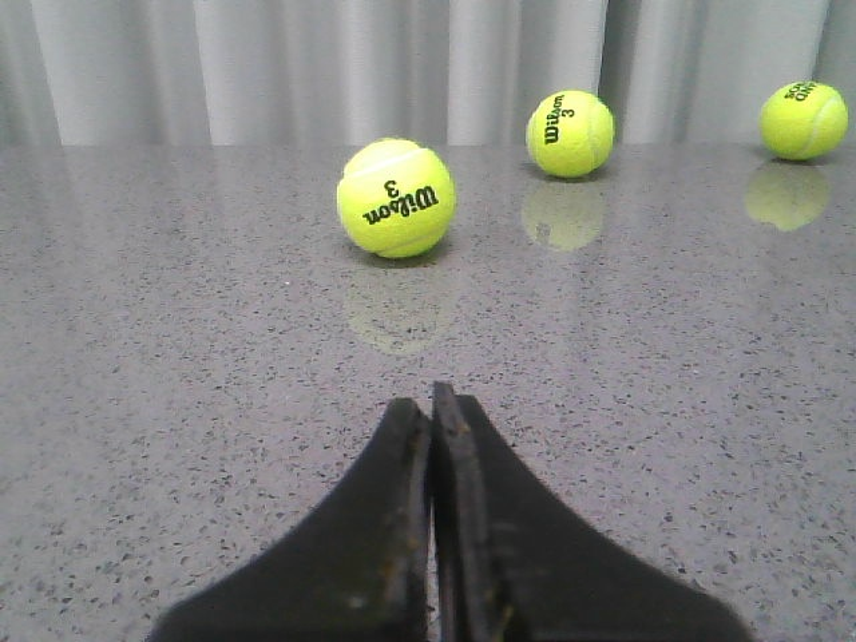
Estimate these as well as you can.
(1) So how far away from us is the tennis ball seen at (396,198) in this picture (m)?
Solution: 0.351 m
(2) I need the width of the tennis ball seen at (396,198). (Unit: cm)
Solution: 6.6 cm
